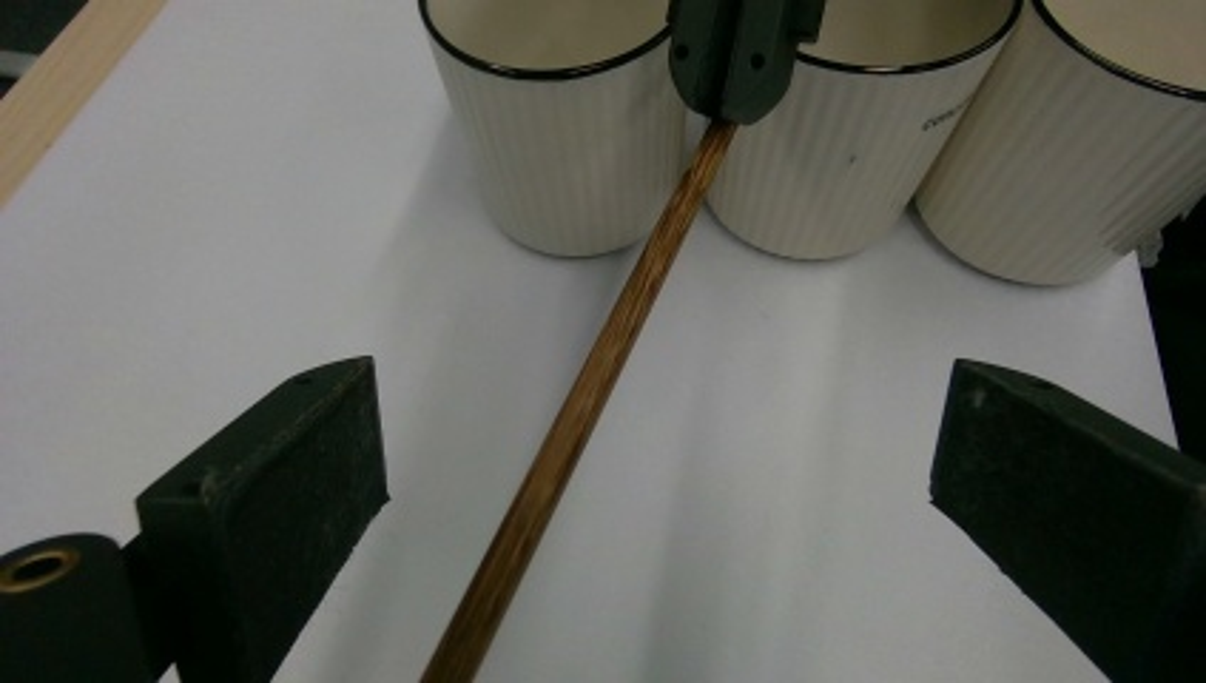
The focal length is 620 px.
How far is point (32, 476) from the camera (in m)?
0.234
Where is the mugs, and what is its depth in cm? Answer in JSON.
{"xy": [561, 120], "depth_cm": 18.8}
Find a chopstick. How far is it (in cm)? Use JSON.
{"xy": [598, 396], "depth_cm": 11.1}
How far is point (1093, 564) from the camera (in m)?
0.072
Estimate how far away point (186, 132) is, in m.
0.313
